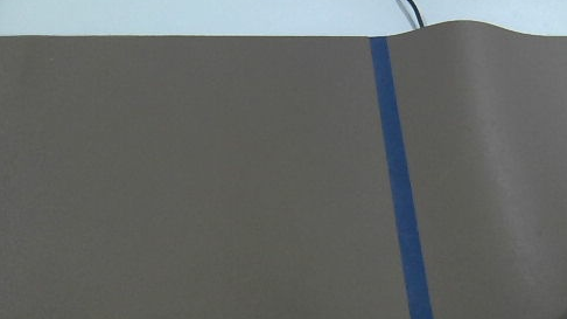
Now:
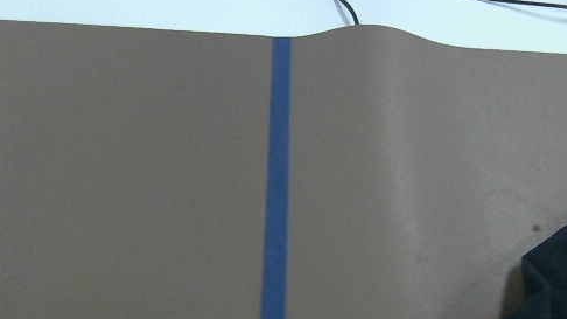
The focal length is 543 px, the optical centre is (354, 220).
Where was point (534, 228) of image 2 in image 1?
out of view
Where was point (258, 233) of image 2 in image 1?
[390, 218]
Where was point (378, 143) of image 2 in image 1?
[482, 129]
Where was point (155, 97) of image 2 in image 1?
[277, 100]
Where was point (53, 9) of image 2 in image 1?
[133, 19]
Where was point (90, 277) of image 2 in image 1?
[253, 265]
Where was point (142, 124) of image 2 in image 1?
[271, 125]
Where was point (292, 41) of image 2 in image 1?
[387, 40]
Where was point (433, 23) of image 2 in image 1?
[488, 10]
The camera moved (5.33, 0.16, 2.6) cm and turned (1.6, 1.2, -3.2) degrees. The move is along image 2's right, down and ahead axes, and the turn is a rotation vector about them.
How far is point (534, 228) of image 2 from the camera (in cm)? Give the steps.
Match in image 1: out of view, so can't triangulate
Depth ≈ 25.5 cm
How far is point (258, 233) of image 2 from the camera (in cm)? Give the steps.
Match in image 1: (390, 218)
Lens distortion: small
Corrected for the turn = (390, 218) rotated by (-1.6, -1.2, 3.2) degrees = (378, 235)
Disparity in x = 378 − 258 = 120 px
Pixels from centre = 378 − 354 = 24 px
Depth = (focal length × move right − pixels from centre × move ahead) ÷ disparity = (543 × 5.33 − 24 × 2.6) ÷ 120 = (2894.19 − 62.4) ÷ 120 = 2831.79 ÷ 120 = 23.6 cm
